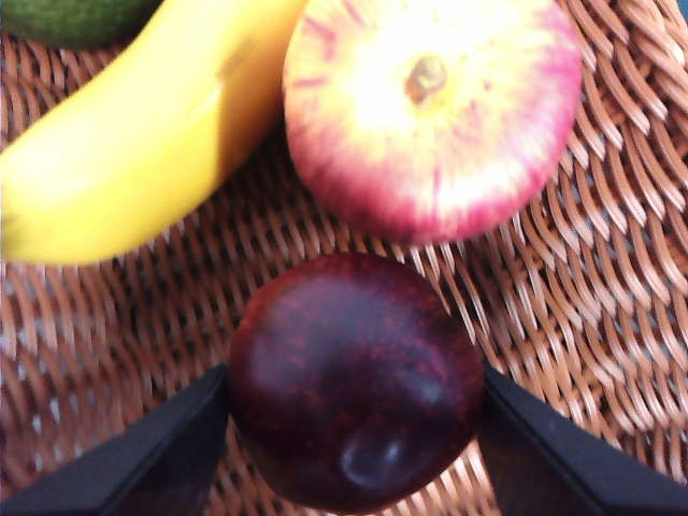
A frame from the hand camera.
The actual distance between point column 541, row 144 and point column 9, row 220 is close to 10.3cm.
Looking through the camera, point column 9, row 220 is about 9.2cm away.
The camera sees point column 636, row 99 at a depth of 12.1cm.
